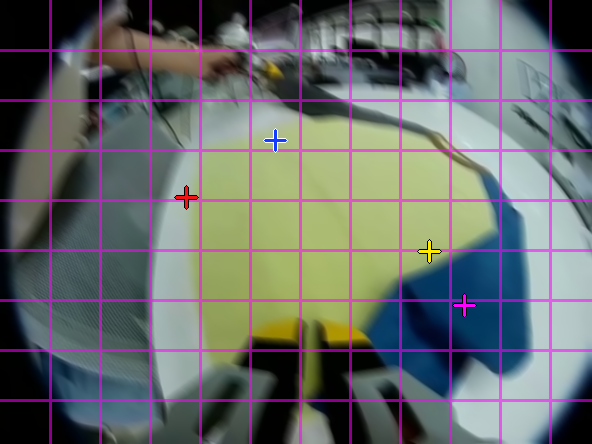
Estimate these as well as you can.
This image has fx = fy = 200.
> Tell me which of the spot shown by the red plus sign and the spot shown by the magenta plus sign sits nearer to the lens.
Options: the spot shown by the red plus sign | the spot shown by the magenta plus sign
the spot shown by the magenta plus sign
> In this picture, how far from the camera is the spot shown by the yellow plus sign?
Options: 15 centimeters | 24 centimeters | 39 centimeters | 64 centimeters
15 centimeters
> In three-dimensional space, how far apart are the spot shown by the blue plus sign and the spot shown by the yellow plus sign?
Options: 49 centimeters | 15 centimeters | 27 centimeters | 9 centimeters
27 centimeters
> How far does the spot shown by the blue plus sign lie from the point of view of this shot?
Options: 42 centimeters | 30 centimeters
30 centimeters
